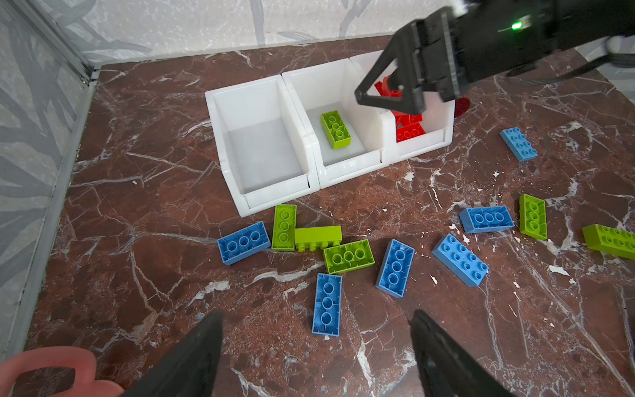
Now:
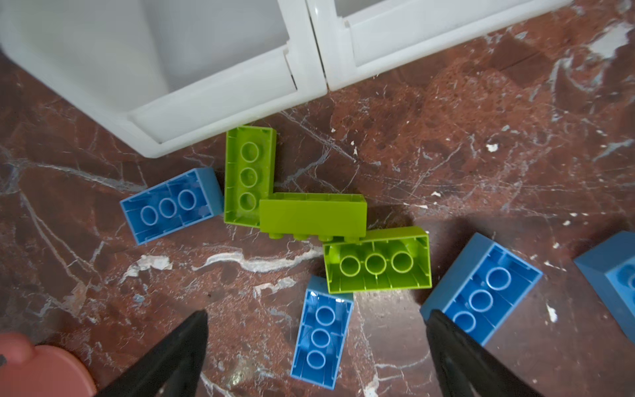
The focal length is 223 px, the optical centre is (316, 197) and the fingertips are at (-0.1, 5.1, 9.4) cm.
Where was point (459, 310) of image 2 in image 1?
[389, 273]
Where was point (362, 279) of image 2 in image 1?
[343, 265]
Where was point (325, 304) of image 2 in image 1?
[327, 281]
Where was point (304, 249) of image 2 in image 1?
[311, 263]
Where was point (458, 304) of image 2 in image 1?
[388, 269]
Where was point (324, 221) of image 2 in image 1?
[324, 235]
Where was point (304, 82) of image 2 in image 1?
[312, 184]
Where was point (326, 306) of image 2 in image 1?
[328, 282]
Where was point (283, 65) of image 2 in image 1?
[305, 179]
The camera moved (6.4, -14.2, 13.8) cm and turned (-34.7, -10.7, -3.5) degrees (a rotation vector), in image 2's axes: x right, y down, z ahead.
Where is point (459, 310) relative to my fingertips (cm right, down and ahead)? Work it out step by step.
In image 1: (389, 273)
Lens distortion: small
Corrected for the turn = (389, 273) rotated by (34.7, 10.7, 3.5) degrees = (436, 140)
Shift in y = 140 - 310 = -170 px
Pixels from centre = 140 - 197 = -57 px
Depth = (focal length · move down - pixels from centre · move ahead) / shift = (223 · (-14.2) - (-57) · 13.8) / (-170) = (-3166.6 - (-786.6)) / (-170) = -2380 / (-170) = 14.0 cm
Right of the camera ≈ 9.0 cm
Down from the camera ≈ 6.7 cm
From the fingertips = (right, down, depth) - fingertips = (9.0, 6.7, 14.0) - (-0.1, 5.1, 9.4) = (9.1, 1.6, 4.6) cm
Would the fingertips close on that exact spot? no
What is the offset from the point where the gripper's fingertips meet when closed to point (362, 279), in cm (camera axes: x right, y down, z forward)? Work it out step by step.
In image 1: (343, 265)
Lens distortion: small
Corrected for the turn = (343, 265) rotated by (34.7, 10.7, 3.5) degrees = (388, 128)
Shift in y = 128 - 279 = -151 px
Pixels from centre = 128 - 197 = -69 px
Depth = (focal length · move down - pixels from centre · move ahead) / shift = (223 · (-14.2) - (-69) · 13.8) / (-151) = (-3166.6 - (-952.2)) / (-151) = -2214.4 / (-151) = 14.7 cm
Right of the camera ≈ 3.0 cm
Down from the camera ≈ 5.1 cm
From the fingertips = (right, down, depth) - fingertips = (3.0, 5.1, 14.7) - (-0.1, 5.1, 9.4) = (3.1, 0.0, 5.3) cm
Would the fingertips close on that exact spot? no
